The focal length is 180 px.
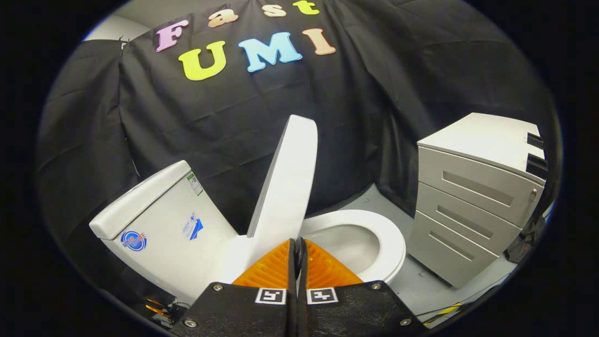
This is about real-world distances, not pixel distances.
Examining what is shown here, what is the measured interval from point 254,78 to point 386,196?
1203 mm

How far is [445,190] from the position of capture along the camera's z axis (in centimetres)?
34.1

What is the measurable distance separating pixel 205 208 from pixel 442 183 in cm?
62.3

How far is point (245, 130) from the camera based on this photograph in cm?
97.0

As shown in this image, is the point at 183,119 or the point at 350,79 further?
the point at 350,79

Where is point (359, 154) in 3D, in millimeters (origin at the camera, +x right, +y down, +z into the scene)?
(406, -109, 1160)

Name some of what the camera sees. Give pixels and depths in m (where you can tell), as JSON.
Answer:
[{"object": "black cloth wall", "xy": [383, 98], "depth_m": 0.988}, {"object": "pale grey metal drawer cabinet", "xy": [473, 203]}, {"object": "raised white plastic toilet lid", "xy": [287, 181]}]

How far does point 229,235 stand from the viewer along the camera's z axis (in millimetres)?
471

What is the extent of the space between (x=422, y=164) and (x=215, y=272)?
1.991 ft

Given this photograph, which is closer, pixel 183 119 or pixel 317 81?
pixel 183 119

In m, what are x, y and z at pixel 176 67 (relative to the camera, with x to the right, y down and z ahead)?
(-0.812, -0.755, 0.784)

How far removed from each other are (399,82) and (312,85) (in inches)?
21.25

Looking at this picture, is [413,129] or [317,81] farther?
[317,81]

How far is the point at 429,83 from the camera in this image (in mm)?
658

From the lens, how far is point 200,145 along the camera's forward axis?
91.9 centimetres

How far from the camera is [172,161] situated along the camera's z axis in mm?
880

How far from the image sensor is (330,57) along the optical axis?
1.002 meters

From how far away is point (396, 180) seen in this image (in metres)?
1.053
